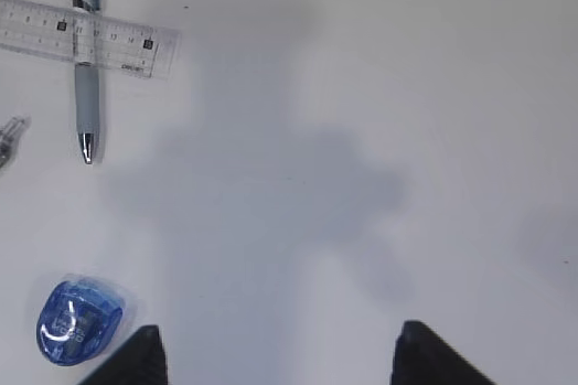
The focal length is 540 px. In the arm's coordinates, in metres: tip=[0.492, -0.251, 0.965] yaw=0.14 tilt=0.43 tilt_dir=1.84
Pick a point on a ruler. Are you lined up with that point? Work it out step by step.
Ruler: at (20, 25)
Spot straight below the gripper: (289, 270)
Gap right in the image ≈ -0.153 m
Gap up in the image ≈ 0.140 m
Image right, in the arm's axes = (cos(yaw), sin(yaw)) = (cos(0.14), sin(0.14)) = (0.990, 0.140)
Image up, in the arm's axes = (-sin(yaw), cos(yaw)) = (-0.140, 0.990)
Move = gap right · image right + gap up · image up = -0.153 · (0.990, 0.140) + 0.140 · (-0.140, 0.990) = (-0.171, 0.117) m
Target = tip + move = (0.492, -0.251) + (-0.171, 0.117) = (0.321, -0.134) m
Distance to move = √((-0.171)² + 0.117²) = 0.207 m
Lined up (within 0.02 m)? 0.207 ≥ 0.02, so no
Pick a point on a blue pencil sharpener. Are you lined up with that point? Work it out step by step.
Blue pencil sharpener: at (82, 314)
Spot straight below the gripper: (289, 270)
Gap right in the image ≈ -0.108 m
Gap up in the image ≈ -0.021 m
Image right, in the arm's axes = (cos(yaw), sin(yaw)) = (cos(0.14), sin(0.14)) = (0.990, 0.140)
Image up, in the arm's axes = (-sin(yaw), cos(yaw)) = (-0.140, 0.990)
Move = gap right · image right + gap up · image up = -0.108 · (0.990, 0.140) + (-0.021) · (-0.140, 0.990) = (-0.104, -0.036) m
Target = tip + move = (0.492, -0.251) + (-0.104, -0.036) = (0.388, -0.287) m
Distance to move = √((-0.104)² + (-0.036)²) = 0.110 m
Lined up (within 0.02 m)? 0.110 ≥ 0.02, so no
